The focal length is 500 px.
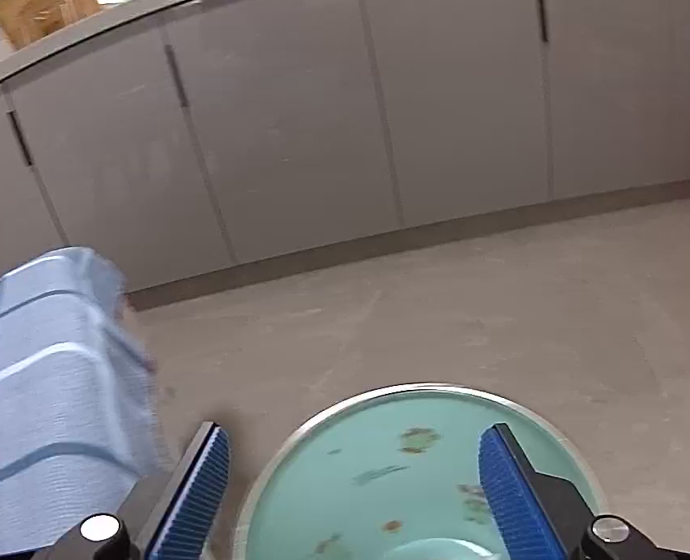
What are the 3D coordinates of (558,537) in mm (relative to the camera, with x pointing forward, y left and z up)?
(70, -36, -43)

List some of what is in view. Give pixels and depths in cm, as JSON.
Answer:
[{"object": "teal bin", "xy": [350, 504], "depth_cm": 36.1}]

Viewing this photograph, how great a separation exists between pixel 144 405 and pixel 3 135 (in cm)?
104.3

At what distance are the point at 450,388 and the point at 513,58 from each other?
0.970 meters

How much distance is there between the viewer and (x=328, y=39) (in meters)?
0.973

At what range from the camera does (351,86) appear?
103.1cm

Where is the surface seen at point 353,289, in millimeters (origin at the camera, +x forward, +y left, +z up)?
(1188, -20, -22)

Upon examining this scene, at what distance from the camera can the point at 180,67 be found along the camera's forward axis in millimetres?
970

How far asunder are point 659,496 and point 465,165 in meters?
0.845

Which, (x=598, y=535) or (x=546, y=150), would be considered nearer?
(x=598, y=535)

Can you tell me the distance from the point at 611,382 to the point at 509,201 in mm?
571

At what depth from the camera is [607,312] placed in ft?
3.091

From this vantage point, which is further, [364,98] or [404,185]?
[404,185]

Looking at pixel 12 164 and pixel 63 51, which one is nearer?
pixel 63 51

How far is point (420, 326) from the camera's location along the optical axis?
103.5 centimetres

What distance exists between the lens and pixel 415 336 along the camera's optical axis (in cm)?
101.0

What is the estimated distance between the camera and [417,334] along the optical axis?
39.93 inches

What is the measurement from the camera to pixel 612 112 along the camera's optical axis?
3.587ft
